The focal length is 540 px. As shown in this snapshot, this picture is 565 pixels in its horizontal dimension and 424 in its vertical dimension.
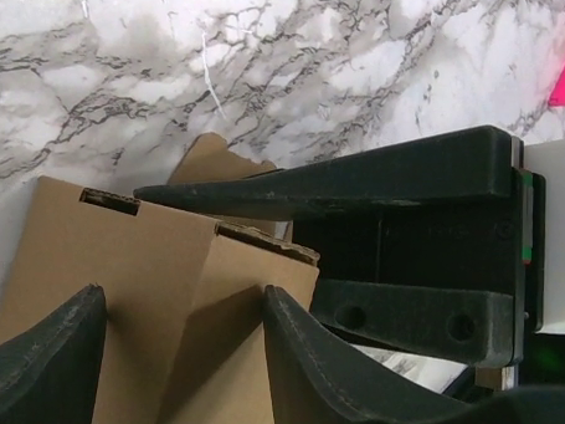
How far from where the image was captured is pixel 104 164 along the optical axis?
0.208 meters

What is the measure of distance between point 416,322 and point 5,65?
157 mm

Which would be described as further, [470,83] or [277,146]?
[470,83]

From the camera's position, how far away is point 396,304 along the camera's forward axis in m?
0.170

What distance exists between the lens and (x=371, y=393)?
7.8 cm

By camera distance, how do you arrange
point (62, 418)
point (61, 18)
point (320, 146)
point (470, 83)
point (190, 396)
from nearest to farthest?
point (62, 418) < point (190, 396) < point (61, 18) < point (320, 146) < point (470, 83)

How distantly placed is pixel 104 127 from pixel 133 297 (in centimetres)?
9.2

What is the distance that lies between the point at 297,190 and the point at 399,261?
4.3 centimetres

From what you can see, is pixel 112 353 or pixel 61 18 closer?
pixel 112 353

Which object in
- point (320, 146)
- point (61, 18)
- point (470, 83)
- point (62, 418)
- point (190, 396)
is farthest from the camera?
point (470, 83)

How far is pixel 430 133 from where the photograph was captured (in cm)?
39.2

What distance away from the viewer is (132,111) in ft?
0.700

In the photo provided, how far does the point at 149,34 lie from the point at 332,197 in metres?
0.101

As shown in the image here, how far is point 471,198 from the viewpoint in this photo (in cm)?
17.2

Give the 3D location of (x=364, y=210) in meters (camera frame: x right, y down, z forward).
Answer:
(0.027, 0.000, 0.192)

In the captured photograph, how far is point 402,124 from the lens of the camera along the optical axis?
36.4 centimetres

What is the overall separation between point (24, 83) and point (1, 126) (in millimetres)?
17

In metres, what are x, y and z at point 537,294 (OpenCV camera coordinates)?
(0.076, 0.025, 0.174)

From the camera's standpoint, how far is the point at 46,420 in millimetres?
88

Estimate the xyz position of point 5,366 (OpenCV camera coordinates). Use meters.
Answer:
(-0.046, 0.026, 0.084)

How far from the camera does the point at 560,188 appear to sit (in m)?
0.175

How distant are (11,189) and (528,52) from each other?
0.449 meters

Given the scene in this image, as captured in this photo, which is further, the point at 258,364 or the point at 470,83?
the point at 470,83
